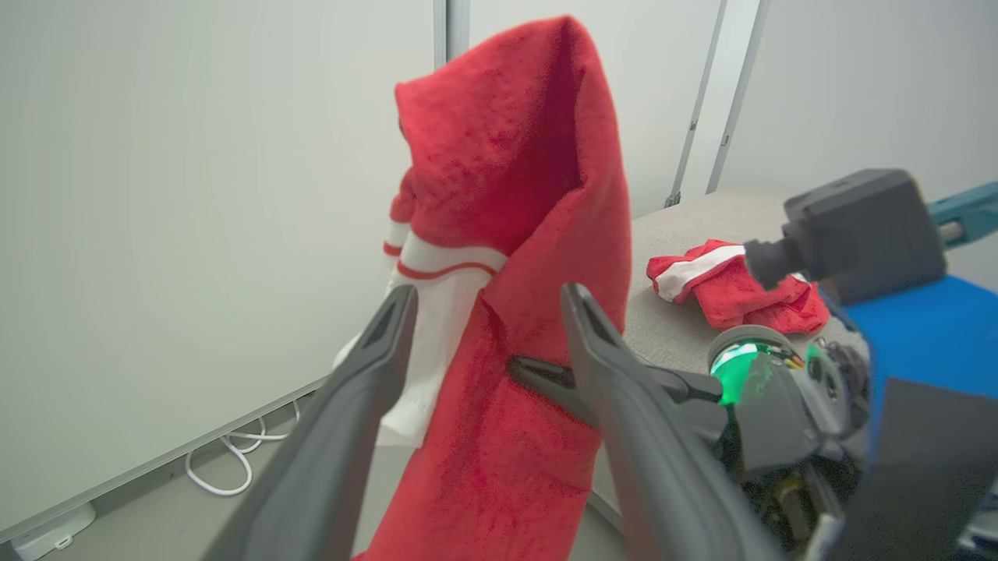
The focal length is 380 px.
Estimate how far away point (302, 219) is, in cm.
60.9
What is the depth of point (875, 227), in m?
0.095
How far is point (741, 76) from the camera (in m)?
1.222
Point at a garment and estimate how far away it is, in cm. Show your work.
Pixel: (705, 273)
Edges: (671, 256), (815, 332)
Size in the image = sqrt((815 - 671)**2 + (332 - 256)**2) = 163 px
True size ~ 18.1 cm
Distance from the camera = focal length * true size / size in the image = 380 * 18.1 / 163 = 42.2 cm
